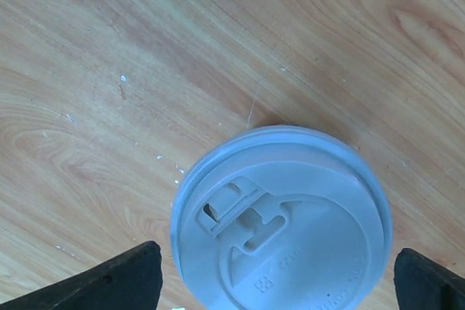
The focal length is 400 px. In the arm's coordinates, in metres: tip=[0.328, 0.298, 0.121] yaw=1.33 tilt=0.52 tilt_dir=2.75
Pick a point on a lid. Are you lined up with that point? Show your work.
Lid: pixel (281, 216)
Where the gripper would land: (276, 250)
Offset right in the image ≈ 0.002 m
Offset up in the image ≈ 0.015 m
Image right, in the arm's axes = (cos(yaw), sin(yaw)) = (cos(1.33), sin(1.33)) = (0.238, 0.971)
Image up, in the arm's axes = (-sin(yaw), cos(yaw)) = (-0.971, 0.238)
Move = offset right × image right + offset up × image up = 0.002 × (0.238, 0.971) + 0.015 × (-0.971, 0.238) = (-0.014, 0.006) m
Target = tip + move = (0.328, 0.298) + (-0.014, 0.006) = (0.314, 0.304) m
Length of the move = √((-0.014)² + 0.006²) = 0.015 m
Lined up (within 0.02 m)? 0.015 < 0.02, so yes
